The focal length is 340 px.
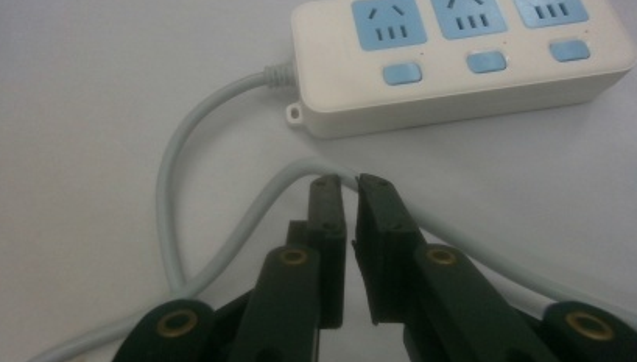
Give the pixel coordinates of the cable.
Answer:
(223,250)

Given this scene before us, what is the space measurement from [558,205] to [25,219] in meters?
0.28

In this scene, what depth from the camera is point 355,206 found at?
0.557 ft

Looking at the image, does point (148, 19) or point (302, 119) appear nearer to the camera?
point (302, 119)

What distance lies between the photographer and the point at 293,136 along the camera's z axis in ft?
0.61

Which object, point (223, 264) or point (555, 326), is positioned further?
point (223, 264)

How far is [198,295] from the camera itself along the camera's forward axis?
162 millimetres

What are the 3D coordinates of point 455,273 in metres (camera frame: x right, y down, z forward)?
(0.026, 0.018, 0.065)

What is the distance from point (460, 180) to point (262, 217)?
4.06 inches

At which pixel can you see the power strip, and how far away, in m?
(464, 63), 0.164 m

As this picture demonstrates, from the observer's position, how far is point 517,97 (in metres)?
0.17

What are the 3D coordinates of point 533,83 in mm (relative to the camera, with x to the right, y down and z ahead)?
(102, -46, 160)

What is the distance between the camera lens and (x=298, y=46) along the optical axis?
17.1 centimetres

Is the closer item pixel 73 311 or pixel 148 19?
pixel 73 311

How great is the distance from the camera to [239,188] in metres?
0.18

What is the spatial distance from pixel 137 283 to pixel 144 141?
0.08 metres

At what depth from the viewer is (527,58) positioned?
0.16 metres

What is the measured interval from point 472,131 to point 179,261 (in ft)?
0.55

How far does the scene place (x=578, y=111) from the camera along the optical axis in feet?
0.61
